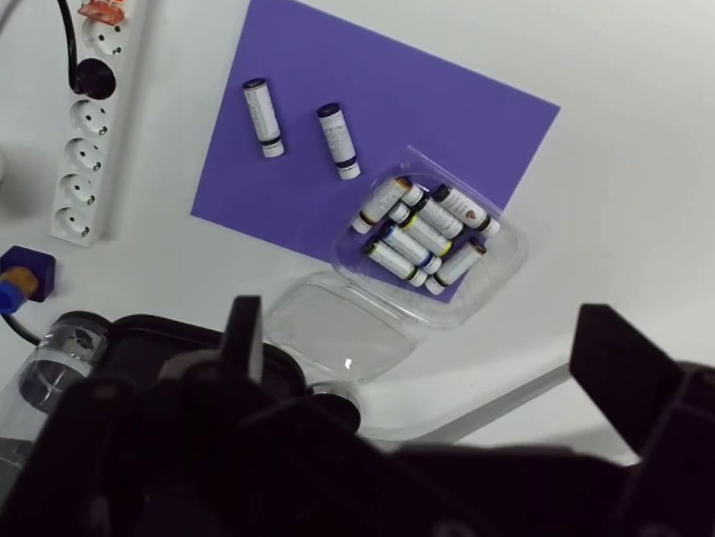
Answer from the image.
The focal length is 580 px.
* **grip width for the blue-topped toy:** 5.9 cm.
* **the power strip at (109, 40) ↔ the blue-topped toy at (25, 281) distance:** 30.3 cm.
